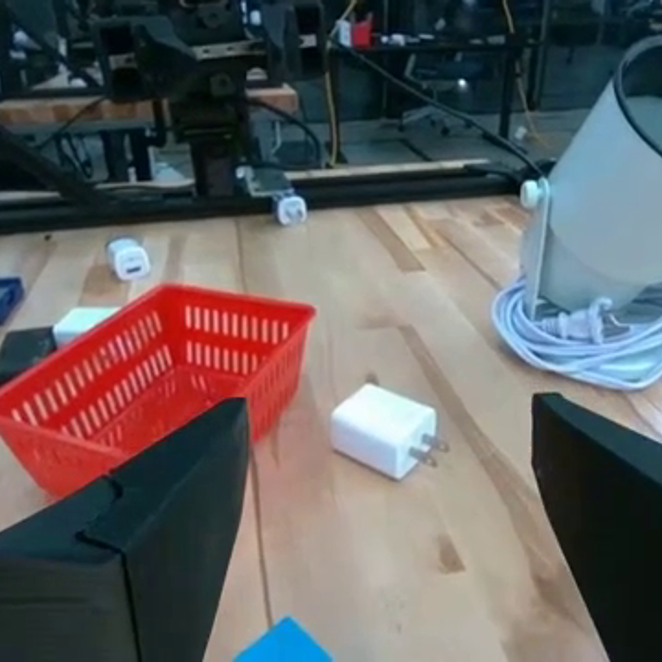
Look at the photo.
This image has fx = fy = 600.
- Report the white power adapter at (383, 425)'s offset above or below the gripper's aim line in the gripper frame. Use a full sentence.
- For the arm to point straight at the white power adapter at (383, 425), its up/down shift in the gripper frame is 10.2cm down.
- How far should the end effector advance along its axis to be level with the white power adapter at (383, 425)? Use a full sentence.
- To be level with the white power adapter at (383, 425), the gripper must still advance 17.6cm.
